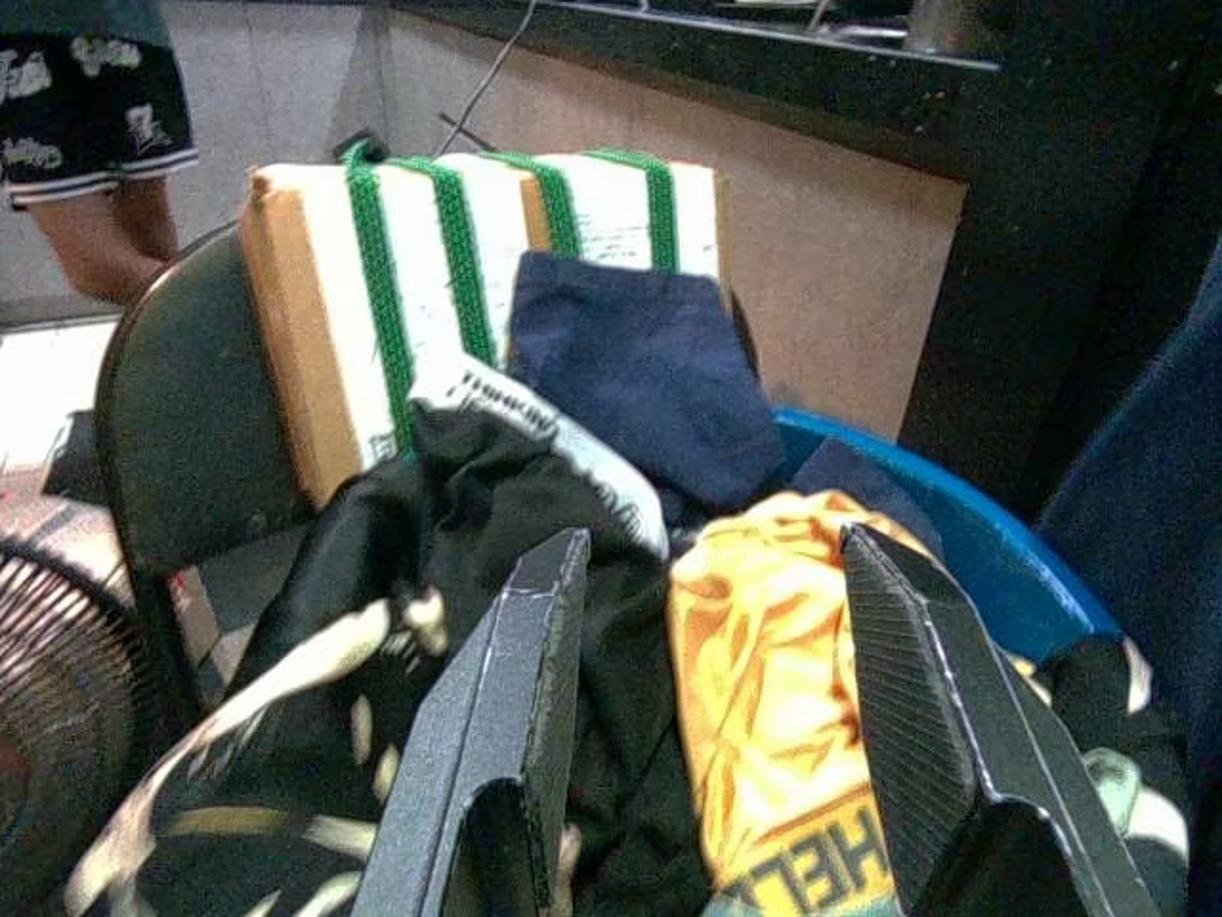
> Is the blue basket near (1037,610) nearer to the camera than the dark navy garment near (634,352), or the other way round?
the blue basket
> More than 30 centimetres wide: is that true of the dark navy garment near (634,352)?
no
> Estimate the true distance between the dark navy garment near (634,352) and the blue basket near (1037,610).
20.9 centimetres
